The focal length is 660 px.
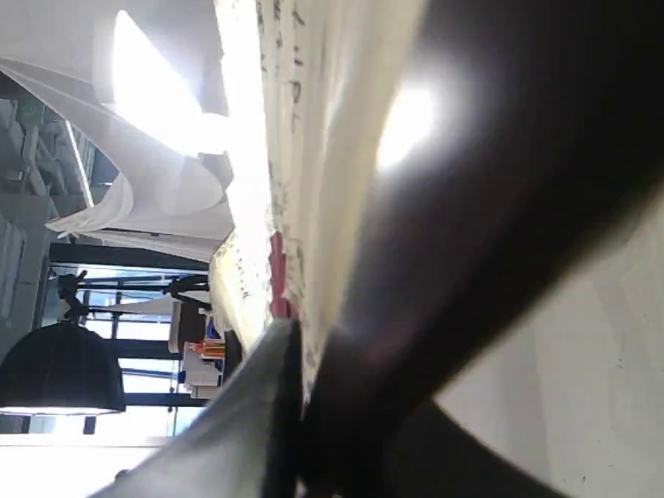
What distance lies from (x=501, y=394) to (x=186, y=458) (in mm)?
647

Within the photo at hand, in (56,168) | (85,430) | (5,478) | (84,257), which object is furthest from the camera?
(56,168)

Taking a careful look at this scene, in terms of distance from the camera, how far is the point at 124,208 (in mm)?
2683

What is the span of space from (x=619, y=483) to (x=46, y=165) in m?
6.741

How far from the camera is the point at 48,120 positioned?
6220mm

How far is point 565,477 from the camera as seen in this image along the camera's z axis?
0.563 m

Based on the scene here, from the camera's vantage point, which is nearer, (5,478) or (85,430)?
(5,478)

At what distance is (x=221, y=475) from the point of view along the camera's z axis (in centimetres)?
6.9

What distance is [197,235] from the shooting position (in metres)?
2.871

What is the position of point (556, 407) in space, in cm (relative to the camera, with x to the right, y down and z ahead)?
(19.1, 13.5, 58.0)

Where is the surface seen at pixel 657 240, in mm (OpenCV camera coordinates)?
(226, -6, 467)

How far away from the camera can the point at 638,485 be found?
47.7 centimetres

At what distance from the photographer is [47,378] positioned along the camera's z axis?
11.586ft

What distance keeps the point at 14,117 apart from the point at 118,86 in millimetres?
6420

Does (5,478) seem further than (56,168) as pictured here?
No

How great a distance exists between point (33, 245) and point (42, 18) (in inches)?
192.71

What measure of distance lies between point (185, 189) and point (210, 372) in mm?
1292

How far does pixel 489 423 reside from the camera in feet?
2.302

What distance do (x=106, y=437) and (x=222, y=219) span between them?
8.093ft

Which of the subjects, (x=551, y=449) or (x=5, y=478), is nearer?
(x=551, y=449)

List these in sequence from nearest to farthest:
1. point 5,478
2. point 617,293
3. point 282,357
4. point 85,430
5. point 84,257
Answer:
point 282,357 → point 617,293 → point 5,478 → point 85,430 → point 84,257

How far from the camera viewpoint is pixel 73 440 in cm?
436.6

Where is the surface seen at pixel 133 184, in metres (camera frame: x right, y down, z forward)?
(-0.761, -0.249, 2.525)
